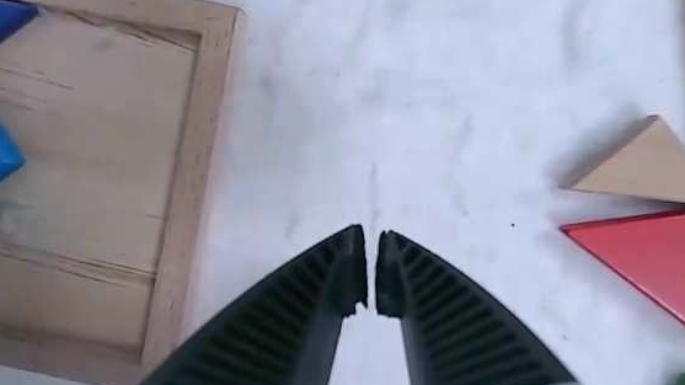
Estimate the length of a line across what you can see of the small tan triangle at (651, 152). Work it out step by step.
Physical span ≈ 2.3 cm
Endpoints: (646, 198), (656, 114)
Apparent span = √((656 - 646)² + (198 - 114)²) = 85 px
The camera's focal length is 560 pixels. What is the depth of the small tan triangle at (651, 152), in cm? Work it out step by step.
Distance = focal length × physical span / apparent span = 560 × 2.3 / 85 = 15.2 cm
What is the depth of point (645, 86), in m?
0.16
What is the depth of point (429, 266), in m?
0.12
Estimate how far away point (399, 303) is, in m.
0.11
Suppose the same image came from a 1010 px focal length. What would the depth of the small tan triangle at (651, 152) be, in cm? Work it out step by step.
Distance = focal length × physical span / apparent span = 1010 × 2.3 / 85 = 27.3 cm
